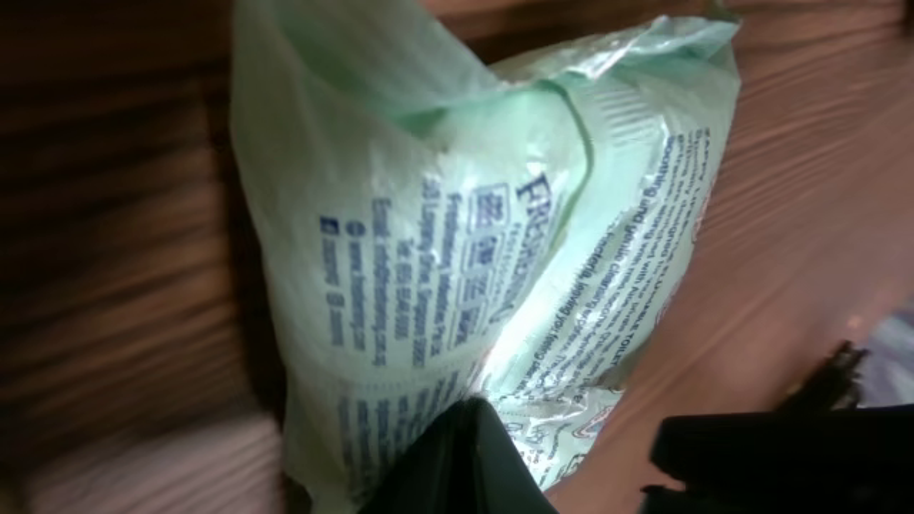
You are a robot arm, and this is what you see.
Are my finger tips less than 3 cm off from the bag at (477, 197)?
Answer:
No
